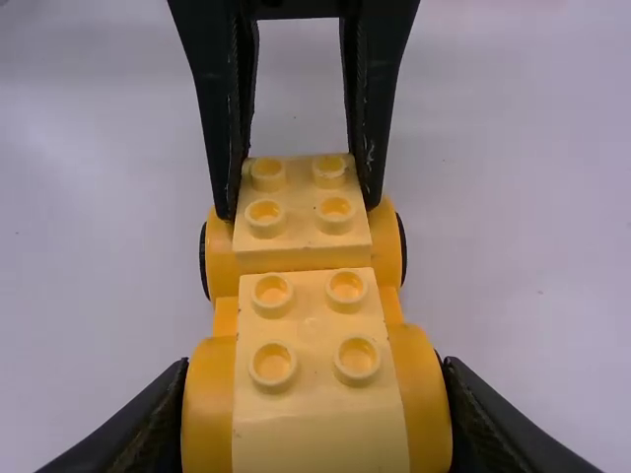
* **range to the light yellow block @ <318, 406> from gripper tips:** 2cm
